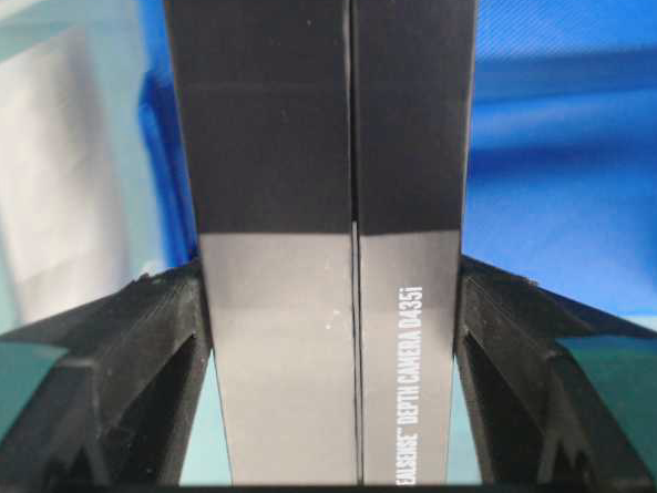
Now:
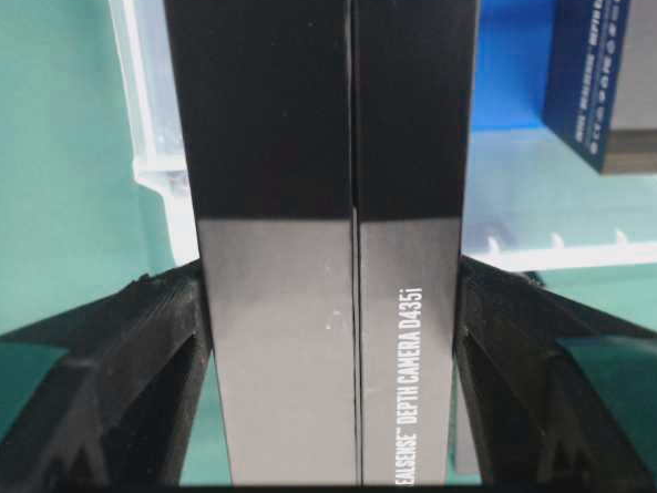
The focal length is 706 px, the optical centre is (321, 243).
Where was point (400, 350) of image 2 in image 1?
moved
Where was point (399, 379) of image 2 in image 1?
moved
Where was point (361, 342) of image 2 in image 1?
moved
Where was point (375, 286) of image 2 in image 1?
moved
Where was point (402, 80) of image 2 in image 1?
moved
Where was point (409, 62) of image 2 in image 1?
moved
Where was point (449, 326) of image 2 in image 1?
moved
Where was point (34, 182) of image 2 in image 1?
out of view
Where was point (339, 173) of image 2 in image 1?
moved
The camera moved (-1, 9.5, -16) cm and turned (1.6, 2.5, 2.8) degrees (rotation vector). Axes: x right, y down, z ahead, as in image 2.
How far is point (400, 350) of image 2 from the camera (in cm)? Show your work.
In image 1: it moved, so can't triangulate
Depth by eye ≈ 15.4 cm
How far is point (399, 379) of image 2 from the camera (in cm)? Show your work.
In image 1: it moved, so can't triangulate
Depth by eye ≈ 15.7 cm
